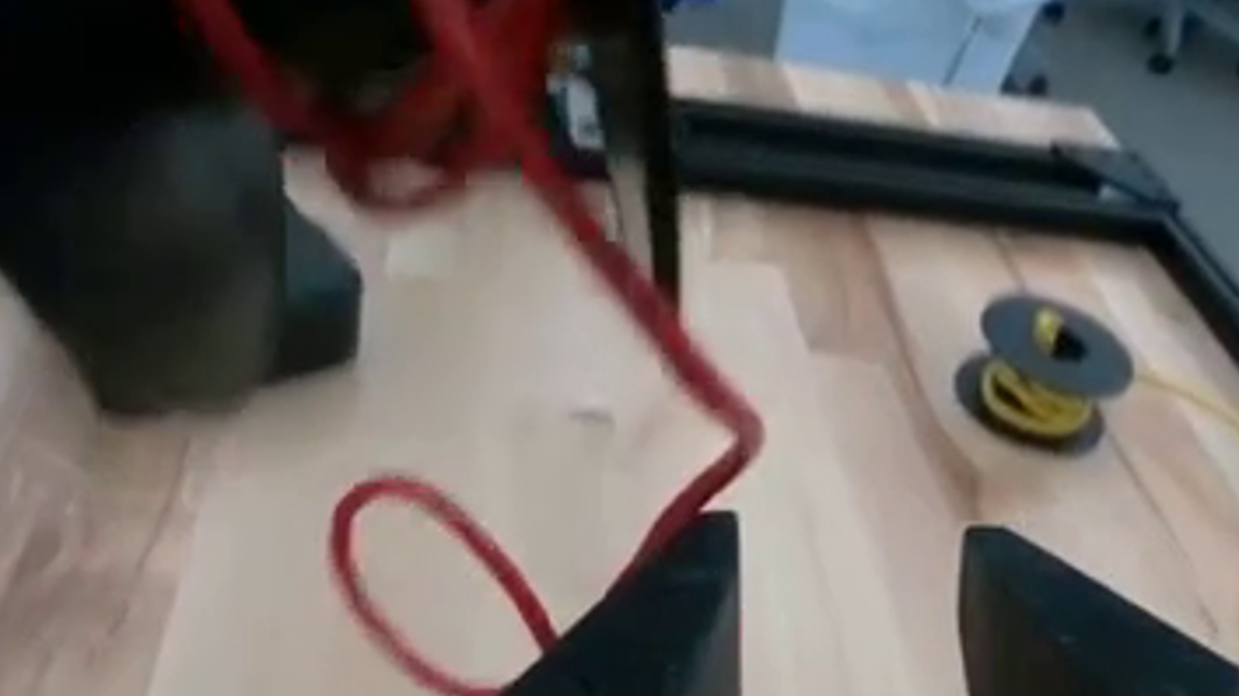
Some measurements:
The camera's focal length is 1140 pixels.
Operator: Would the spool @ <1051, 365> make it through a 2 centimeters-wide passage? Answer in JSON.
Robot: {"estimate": false}
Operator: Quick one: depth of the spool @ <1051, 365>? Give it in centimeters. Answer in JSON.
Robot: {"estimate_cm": 46.7}
